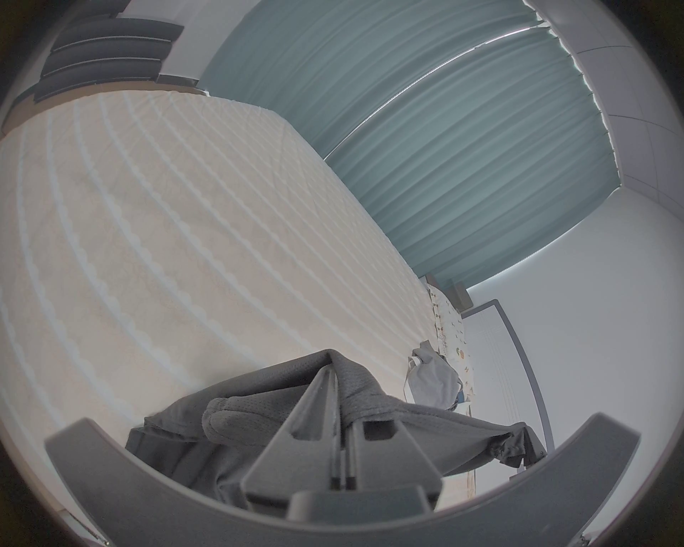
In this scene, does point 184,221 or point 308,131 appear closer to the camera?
point 184,221

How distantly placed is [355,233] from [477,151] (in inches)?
46.40

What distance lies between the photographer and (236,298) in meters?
0.26

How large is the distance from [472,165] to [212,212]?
1564mm

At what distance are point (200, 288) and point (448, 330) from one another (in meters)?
1.17

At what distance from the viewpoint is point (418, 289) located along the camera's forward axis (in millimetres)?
1120

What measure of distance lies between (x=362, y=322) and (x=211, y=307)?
36.5 cm

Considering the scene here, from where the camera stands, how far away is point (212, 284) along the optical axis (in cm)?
24.3

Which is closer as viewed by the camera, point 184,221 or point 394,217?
point 184,221

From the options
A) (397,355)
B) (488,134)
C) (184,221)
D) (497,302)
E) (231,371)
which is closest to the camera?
(231,371)

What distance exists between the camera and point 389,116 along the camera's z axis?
1.02 m

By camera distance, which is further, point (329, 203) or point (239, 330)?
point (329, 203)

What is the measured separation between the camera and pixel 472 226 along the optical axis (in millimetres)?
1293

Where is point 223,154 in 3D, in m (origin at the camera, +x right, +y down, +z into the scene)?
(-0.307, -0.312, 0.379)

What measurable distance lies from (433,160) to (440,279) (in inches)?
41.20

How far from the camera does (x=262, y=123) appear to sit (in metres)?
0.65

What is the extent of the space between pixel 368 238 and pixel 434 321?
2.216 feet

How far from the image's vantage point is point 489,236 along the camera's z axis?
1.29 metres

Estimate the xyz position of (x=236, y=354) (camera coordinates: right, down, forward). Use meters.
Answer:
(-0.145, 0.112, 0.224)

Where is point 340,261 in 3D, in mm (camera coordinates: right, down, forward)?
(-2, -36, 561)

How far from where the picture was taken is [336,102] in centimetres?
103.8

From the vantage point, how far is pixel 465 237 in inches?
53.51

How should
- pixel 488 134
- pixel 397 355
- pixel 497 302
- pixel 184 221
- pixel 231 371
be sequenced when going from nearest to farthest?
1. pixel 231 371
2. pixel 184 221
3. pixel 397 355
4. pixel 488 134
5. pixel 497 302
